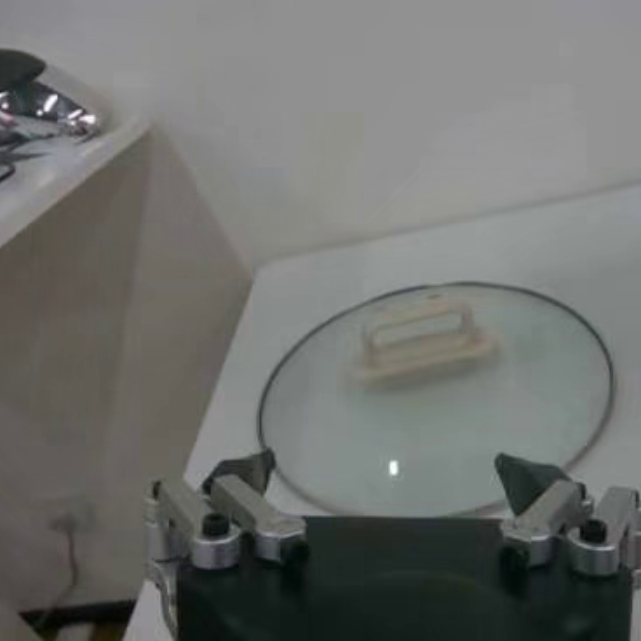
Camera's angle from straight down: 59°
